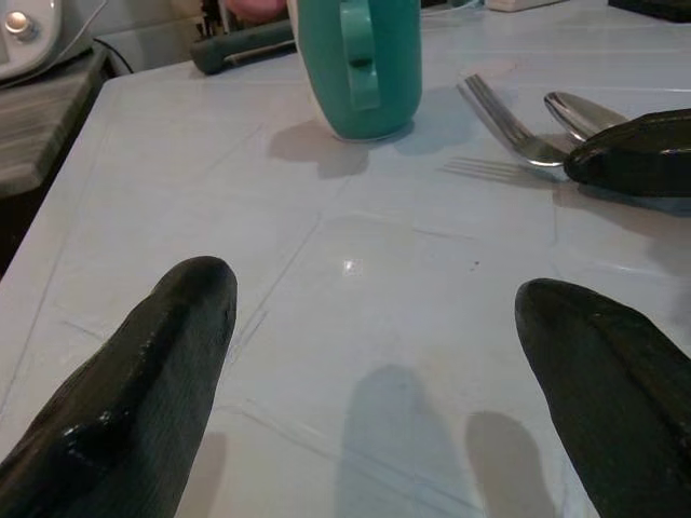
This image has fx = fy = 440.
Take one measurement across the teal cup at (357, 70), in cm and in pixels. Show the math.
True size ≈ 7.2 cm
Endpoints: (306, 70), (420, 70)
Apparent size = 420 - 306 = 114 px
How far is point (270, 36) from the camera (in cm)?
51.8
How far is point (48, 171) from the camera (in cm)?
35.5
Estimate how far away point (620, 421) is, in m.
0.07
